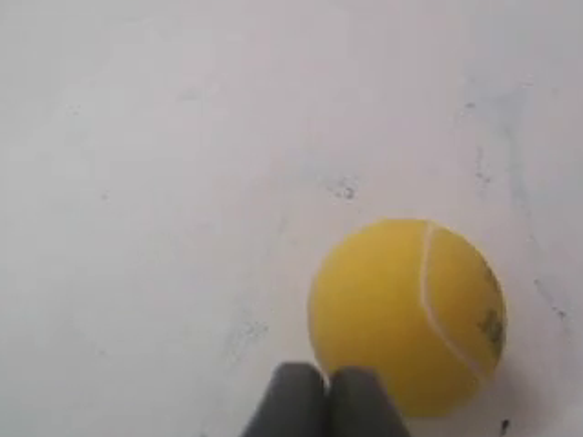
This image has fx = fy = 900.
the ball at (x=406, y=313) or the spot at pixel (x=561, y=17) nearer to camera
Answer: ball at (x=406, y=313)
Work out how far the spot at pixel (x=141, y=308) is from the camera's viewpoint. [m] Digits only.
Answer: 0.312
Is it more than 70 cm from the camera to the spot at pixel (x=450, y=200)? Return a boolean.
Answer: False
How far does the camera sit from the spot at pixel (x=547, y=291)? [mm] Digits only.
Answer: 306
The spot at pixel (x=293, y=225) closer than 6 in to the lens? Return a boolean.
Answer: False
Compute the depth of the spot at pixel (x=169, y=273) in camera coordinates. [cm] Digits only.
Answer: 31.5
